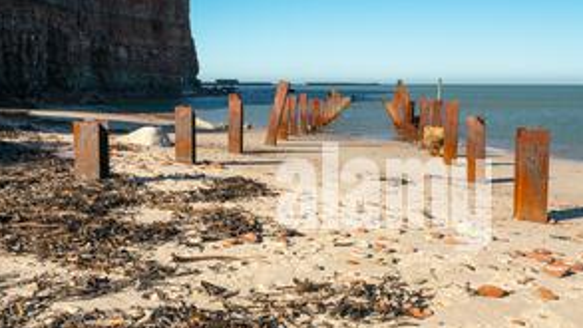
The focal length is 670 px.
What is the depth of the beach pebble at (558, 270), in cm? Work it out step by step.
Endpoints: (544, 268), (573, 273)
Actual span ≈ 25.4 cm
Span in the image = √((573 - 544)² + (273 - 268)²) = 29 px
Depth = focal length × actual span / span in the image = 670 × 25.4 / 29 = 586.8 cm
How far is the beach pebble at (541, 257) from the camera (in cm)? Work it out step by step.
Endpoints: (527, 254), (555, 258)
Actual span ≈ 27.0 cm
Span in the image = √((555 - 527)² + (258 - 254)²) = 28 px
Depth = focal length × actual span / span in the image = 670 × 27.0 / 28 = 646.1 cm
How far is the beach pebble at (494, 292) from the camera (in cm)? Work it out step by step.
Endpoints: (475, 289), (509, 295)
Actual span ≈ 25.5 cm
Span in the image = √((509 - 475)² + (295 - 289)²) = 35 px
Depth = focal length × actual span / span in the image = 670 × 25.5 / 35 = 488.1 cm
